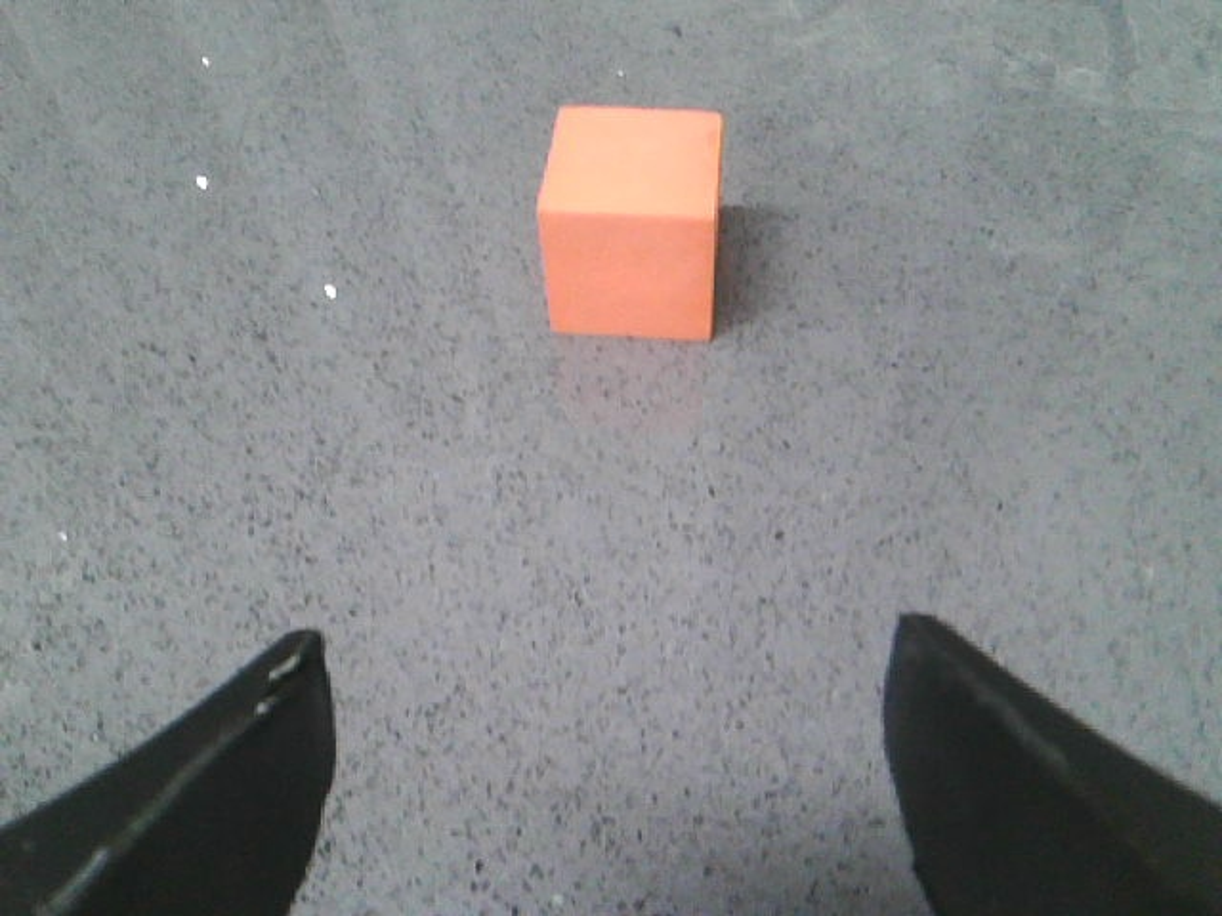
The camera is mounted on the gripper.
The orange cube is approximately 0.060 meters in width.
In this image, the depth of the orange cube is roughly 0.321 meters.
